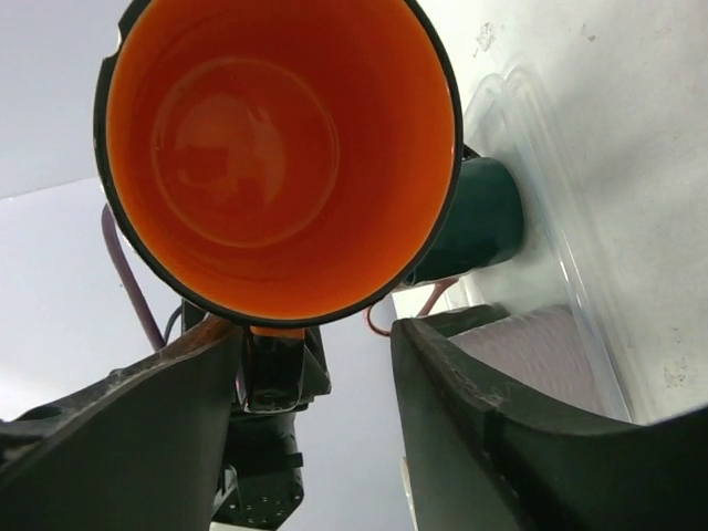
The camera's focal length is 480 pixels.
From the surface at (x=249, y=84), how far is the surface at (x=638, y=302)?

About 22.4cm.

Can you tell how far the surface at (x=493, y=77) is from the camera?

About 35.2cm.

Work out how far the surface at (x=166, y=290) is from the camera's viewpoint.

About 90.6cm.

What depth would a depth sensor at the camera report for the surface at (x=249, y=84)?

About 14.3cm.

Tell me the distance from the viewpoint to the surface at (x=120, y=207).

About 9.8cm.

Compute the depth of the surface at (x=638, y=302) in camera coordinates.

About 25.6cm.

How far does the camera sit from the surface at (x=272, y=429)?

About 31.9cm.

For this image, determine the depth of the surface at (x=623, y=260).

About 26.1cm.

